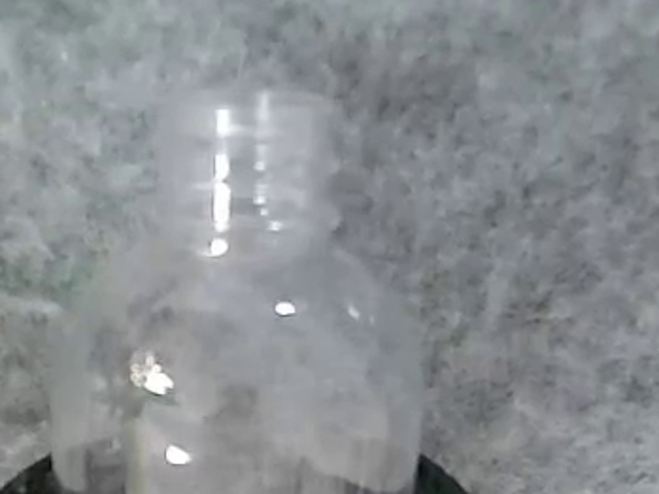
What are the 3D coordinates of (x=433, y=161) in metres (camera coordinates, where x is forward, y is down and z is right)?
(0.115, -0.011, 0.014)

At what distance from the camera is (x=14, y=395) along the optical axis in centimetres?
11.9

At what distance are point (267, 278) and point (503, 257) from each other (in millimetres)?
34

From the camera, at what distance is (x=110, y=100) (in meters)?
0.109

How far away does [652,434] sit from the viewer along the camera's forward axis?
13.0cm

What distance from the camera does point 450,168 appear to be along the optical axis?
0.115 metres

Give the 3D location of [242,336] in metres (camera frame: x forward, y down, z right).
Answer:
(0.109, 0.012, -0.011)

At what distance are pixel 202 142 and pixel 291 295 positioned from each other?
0.073 feet

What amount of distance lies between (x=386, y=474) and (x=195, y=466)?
2.7cm

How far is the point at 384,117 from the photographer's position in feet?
0.369

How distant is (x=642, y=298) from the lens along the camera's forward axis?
12.3 centimetres

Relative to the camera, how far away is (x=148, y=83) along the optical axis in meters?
0.109

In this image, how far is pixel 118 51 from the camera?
108 mm

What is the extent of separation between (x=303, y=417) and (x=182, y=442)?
17 mm
